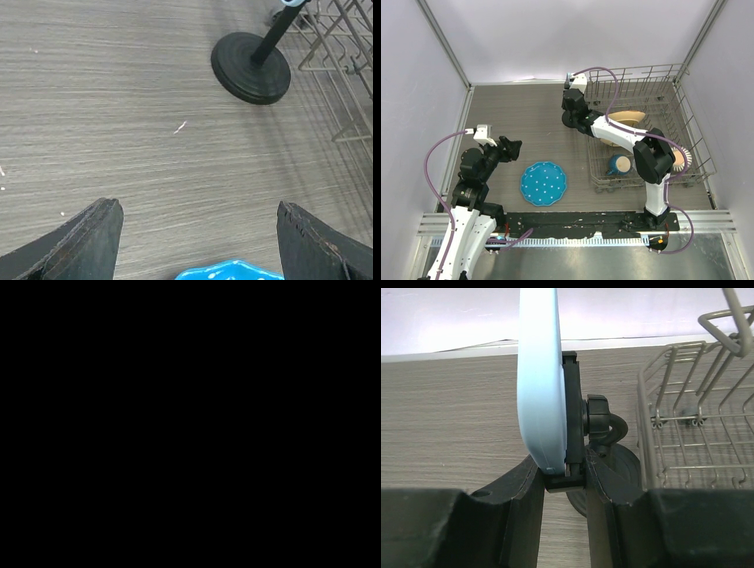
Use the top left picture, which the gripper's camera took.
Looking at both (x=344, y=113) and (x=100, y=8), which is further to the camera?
(x=344, y=113)

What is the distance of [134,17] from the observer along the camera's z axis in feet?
1.646

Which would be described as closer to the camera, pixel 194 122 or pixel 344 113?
pixel 194 122

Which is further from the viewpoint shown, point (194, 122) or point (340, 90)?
point (340, 90)

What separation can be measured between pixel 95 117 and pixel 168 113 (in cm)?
8.2

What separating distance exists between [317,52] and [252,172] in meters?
0.259

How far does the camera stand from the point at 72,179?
37.0cm

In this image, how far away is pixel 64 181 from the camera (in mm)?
367

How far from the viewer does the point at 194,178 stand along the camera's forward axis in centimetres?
41.2

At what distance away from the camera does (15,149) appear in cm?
36.7

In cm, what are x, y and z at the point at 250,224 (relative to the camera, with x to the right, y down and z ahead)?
(6.9, 8.9, 40.6)

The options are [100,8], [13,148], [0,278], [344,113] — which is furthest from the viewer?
[344,113]

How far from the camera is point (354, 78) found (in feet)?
1.925

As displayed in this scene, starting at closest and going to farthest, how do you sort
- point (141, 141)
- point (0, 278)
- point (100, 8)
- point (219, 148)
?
point (0, 278)
point (141, 141)
point (219, 148)
point (100, 8)

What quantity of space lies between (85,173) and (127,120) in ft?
0.253

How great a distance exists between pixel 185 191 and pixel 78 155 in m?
0.112

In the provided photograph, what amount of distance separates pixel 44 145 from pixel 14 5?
0.181 meters

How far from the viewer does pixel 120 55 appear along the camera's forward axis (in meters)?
0.464

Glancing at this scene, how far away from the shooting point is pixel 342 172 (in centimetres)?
48.5

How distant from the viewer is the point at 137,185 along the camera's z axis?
38.8cm

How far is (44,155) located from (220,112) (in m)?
0.207

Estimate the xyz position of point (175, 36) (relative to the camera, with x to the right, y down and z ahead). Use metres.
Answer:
(-0.013, -0.133, 0.508)

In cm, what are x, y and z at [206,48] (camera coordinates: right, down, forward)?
(2.8, -12.1, 51.7)
